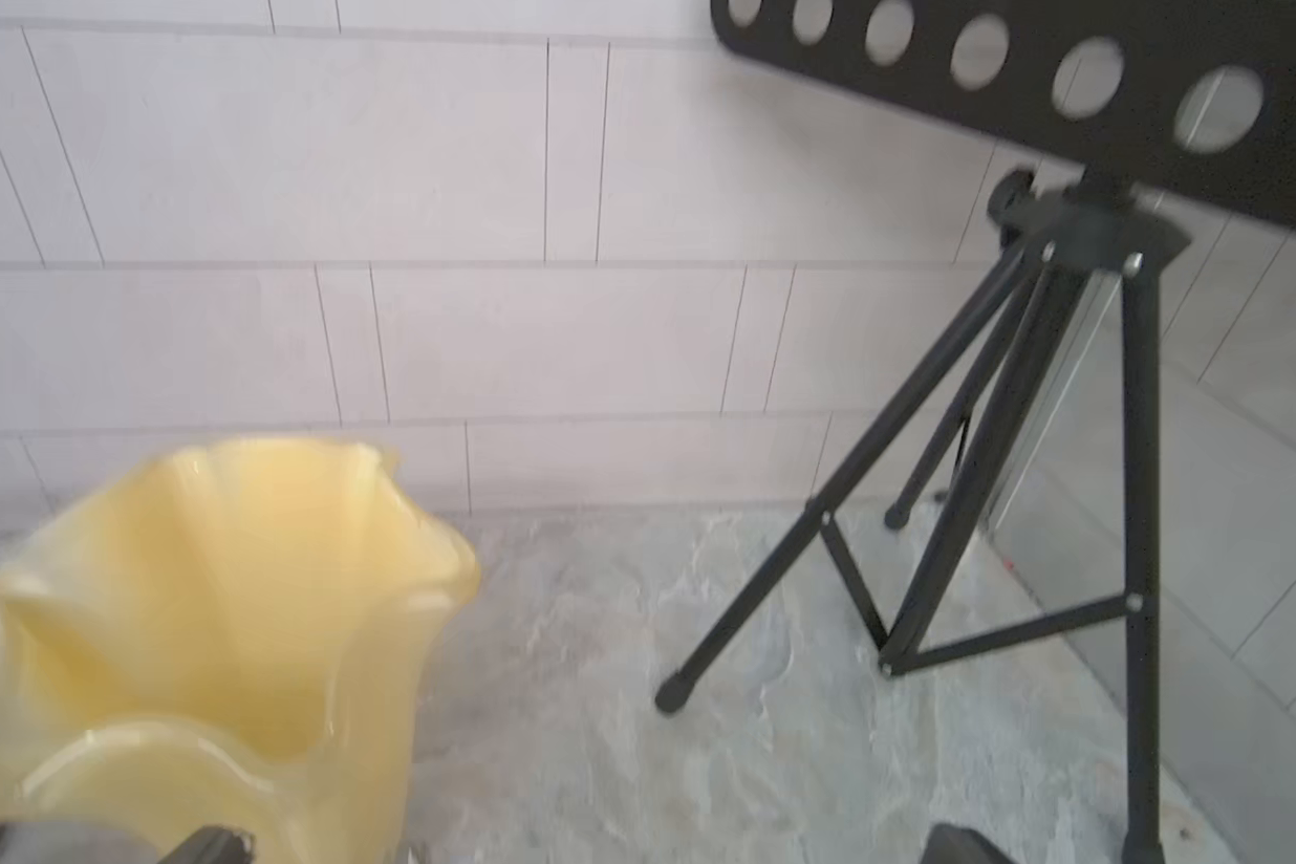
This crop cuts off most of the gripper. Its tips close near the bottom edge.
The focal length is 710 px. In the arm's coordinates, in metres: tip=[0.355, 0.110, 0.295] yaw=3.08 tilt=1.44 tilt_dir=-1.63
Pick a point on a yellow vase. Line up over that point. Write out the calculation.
Yellow vase: pixel (212, 651)
Spot straight below the gripper: below the image
Error right in the image ≈ -0.145 m
Error up in the image ≈ 0.130 m
Image right, in the arm's axes = (cos(yaw), sin(yaw)) = (cos(3.08), sin(3.08)) = (-0.998, 0.062)
Image up, in the arm's axes = (-sin(yaw), cos(yaw)) = (-0.062, -0.998)
Move = error right × image right + error up × image up = -0.145 × (-0.998, 0.062) + 0.130 × (-0.062, -0.998) = (0.137, -0.139) m
Goal = tip + move = (0.355, 0.110) + (0.137, -0.139) = (0.492, -0.029) m
Distance to move = √(0.137² + (-0.139)²) = 0.195 m
Lined up to begin with (within 0.02 m)? 0.195 ≥ 0.02, so no
